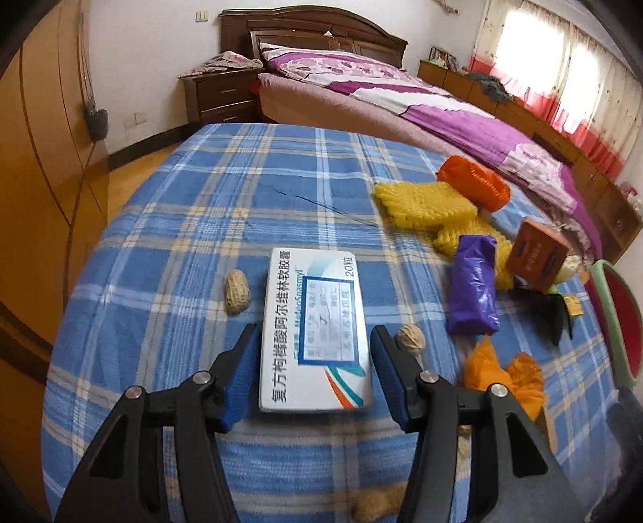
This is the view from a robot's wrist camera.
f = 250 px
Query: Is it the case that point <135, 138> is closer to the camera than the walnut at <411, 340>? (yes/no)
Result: No
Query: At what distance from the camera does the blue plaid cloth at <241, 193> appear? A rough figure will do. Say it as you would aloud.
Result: Two hundred millimetres
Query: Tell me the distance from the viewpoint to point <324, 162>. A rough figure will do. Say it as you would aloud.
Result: Two hundred fifty-one millimetres
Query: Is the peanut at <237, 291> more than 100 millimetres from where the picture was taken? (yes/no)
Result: Yes
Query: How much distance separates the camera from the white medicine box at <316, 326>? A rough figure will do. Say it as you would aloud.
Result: One hundred eleven millimetres
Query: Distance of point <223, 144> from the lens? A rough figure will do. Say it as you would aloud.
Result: Two hundred fifty-nine millimetres
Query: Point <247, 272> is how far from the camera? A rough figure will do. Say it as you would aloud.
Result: One hundred fifty-one millimetres
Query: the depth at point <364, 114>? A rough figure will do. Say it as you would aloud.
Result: Eight hundred thirty-six millimetres
